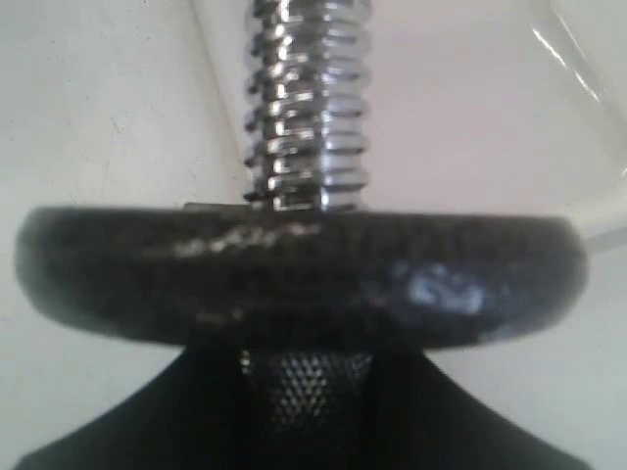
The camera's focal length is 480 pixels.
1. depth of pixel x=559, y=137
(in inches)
The camera is 10.2 in from pixel x=559, y=137.
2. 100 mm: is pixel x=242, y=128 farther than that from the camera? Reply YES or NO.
YES.
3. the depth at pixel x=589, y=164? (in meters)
Looks like 0.252 m.
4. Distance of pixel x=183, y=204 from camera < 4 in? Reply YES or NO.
NO.
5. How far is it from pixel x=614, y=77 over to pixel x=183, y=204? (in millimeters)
About 256 mm, straight-line.
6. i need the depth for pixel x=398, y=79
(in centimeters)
Looks like 26.6 cm.
